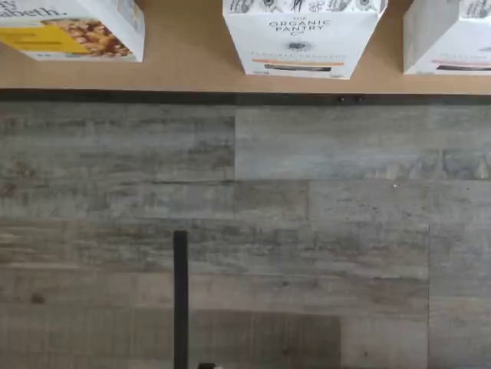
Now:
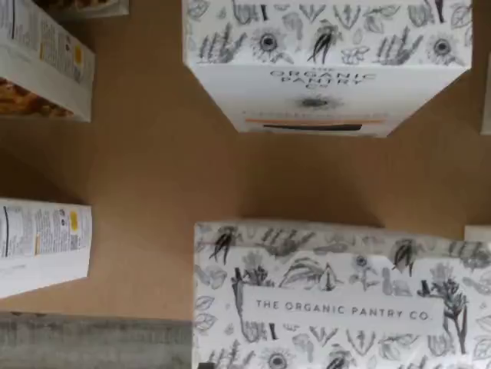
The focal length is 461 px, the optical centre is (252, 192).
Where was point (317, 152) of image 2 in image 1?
out of view
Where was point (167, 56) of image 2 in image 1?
out of view
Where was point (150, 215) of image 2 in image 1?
[184, 18]
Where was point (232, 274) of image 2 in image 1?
out of view
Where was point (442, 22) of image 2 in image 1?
out of view
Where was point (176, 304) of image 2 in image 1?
[203, 79]
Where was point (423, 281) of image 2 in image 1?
out of view
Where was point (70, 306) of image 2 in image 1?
[130, 83]
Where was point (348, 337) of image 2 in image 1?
out of view
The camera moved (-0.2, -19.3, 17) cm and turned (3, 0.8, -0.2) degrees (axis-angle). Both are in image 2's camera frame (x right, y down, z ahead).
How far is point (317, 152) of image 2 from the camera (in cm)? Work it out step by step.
Match in image 1: out of view, so can't triangulate
Depth by eye ≈ 37.2 cm
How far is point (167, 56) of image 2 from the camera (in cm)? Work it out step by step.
Match in image 1: out of view, so can't triangulate
Depth by eye ≈ 38.6 cm
